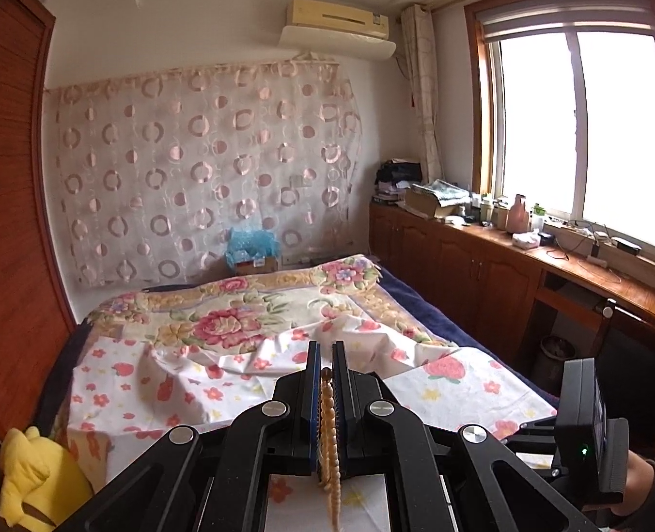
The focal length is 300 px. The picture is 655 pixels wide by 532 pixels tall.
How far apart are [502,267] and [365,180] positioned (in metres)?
1.331

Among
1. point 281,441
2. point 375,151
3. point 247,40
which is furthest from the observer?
point 375,151

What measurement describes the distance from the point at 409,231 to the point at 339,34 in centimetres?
152.8

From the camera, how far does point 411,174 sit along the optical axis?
215.3 centimetres

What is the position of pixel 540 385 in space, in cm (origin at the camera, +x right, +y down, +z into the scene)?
(120.7, 66.1, 126.5)

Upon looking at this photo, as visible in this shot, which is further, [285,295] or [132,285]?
[132,285]

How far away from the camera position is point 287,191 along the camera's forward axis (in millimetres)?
2106

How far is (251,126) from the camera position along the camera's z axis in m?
1.844

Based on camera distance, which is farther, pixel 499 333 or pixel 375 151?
pixel 375 151

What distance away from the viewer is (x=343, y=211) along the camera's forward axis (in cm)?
229.5

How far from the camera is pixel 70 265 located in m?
1.556

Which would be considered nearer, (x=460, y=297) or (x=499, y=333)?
(x=499, y=333)

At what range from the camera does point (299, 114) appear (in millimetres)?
1928

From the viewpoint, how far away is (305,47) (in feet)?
5.733

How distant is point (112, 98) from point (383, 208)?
2164 millimetres

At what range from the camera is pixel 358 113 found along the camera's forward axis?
2.089m

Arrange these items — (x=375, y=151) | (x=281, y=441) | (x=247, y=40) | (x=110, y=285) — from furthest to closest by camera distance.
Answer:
(x=375, y=151) → (x=110, y=285) → (x=247, y=40) → (x=281, y=441)

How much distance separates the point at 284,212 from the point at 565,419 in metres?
2.138

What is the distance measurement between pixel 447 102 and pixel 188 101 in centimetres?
184.6

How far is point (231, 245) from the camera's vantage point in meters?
2.070

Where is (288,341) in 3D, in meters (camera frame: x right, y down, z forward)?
(-0.137, 0.264, 1.018)

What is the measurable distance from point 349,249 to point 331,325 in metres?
1.442

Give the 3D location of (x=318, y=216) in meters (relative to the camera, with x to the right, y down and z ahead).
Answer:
(-0.071, -0.371, 2.232)
